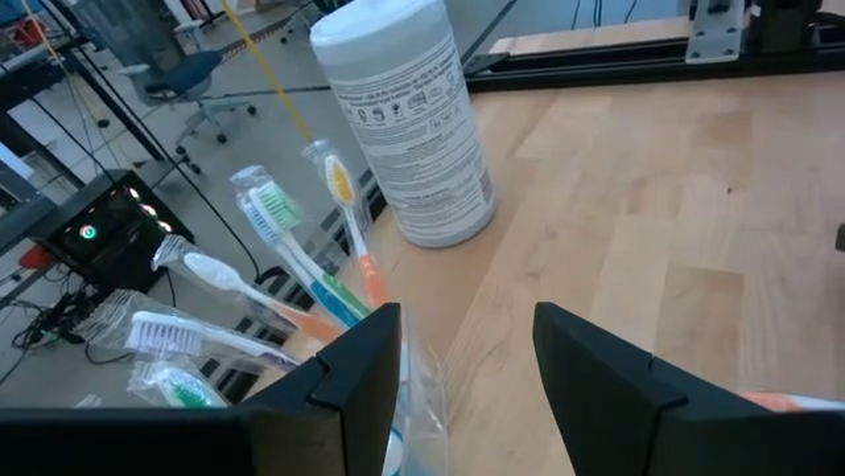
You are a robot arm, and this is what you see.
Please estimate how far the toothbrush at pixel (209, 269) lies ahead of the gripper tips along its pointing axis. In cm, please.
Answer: It's 12.0 cm.
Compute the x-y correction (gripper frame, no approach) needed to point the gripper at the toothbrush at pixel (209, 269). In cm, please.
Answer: Move 13.1 cm to the left and 4.0 cm down.
